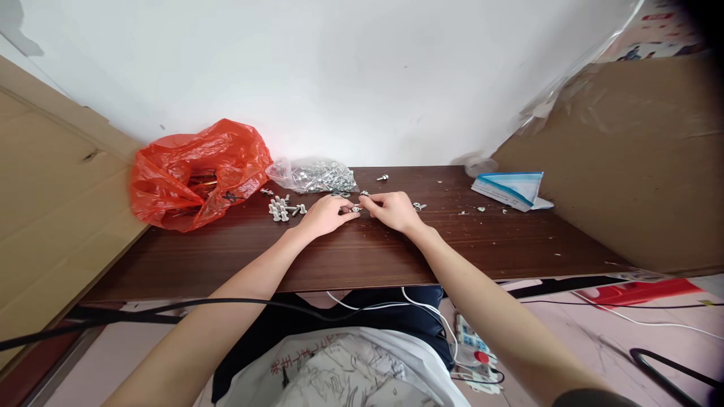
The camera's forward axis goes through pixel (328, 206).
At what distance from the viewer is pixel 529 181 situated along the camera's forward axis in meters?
0.360

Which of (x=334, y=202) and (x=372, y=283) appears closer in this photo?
(x=372, y=283)

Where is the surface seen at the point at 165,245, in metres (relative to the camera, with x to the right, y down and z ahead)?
(-0.278, 0.088, 0.310)

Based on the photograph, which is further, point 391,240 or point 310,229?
point 391,240

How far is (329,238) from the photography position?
1.025 ft

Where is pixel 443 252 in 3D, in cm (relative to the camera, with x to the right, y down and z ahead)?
(15.3, 8.3, 24.6)

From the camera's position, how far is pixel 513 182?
0.378 meters

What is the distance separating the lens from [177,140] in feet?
1.082

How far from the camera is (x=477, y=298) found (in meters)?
0.204

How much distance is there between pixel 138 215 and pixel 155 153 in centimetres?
14.9

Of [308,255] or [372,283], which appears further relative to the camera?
[308,255]

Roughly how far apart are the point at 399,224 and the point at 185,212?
0.387 m

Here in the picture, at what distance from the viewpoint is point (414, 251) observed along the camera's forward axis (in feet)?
0.962

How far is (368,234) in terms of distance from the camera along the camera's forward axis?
12.48 inches

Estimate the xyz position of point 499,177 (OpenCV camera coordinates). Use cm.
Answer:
(35.9, -8.0, 38.7)

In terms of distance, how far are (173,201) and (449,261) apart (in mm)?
447

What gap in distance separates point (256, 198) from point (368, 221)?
24.7 cm

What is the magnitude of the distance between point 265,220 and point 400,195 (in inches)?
9.74

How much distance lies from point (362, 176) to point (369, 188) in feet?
0.210

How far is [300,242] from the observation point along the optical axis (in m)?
0.251

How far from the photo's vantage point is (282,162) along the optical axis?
0.369m
